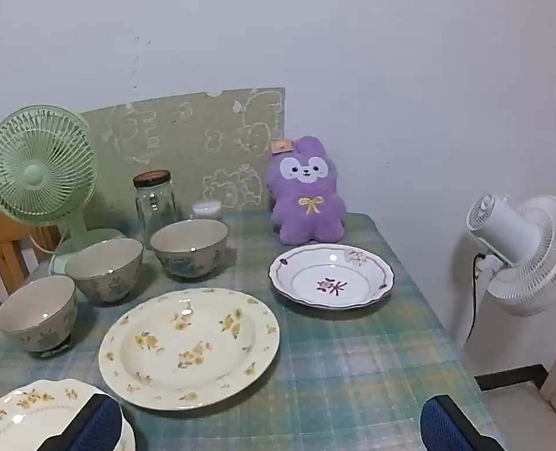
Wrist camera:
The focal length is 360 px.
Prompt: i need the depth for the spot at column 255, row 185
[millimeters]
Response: 770 millimeters

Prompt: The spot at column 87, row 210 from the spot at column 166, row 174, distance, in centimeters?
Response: 27.4 centimeters

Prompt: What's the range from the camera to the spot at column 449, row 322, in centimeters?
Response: 94.8 centimeters

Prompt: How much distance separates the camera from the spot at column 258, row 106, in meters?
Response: 0.706 meters

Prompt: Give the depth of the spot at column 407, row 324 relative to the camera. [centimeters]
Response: 42.9 centimeters

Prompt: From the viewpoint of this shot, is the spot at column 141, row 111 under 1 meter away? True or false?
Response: true

